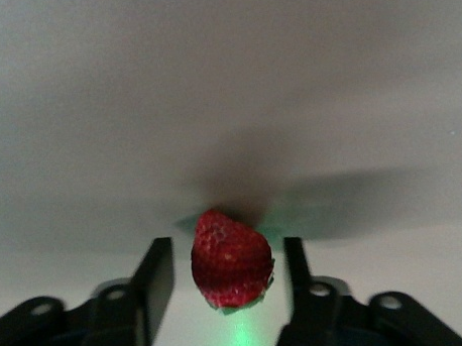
Operator: For a two-finger grasp, how wide is the strawberry? Roughly is fine. Reply in plain English.
Robot: For the strawberry, the width is 3 centimetres.
Operator: Work out how far the strawberry is from the camera's viewpoint. Roughly is fine. Reply in plain English.
Robot: The strawberry lies at roughly 13 centimetres from the camera.
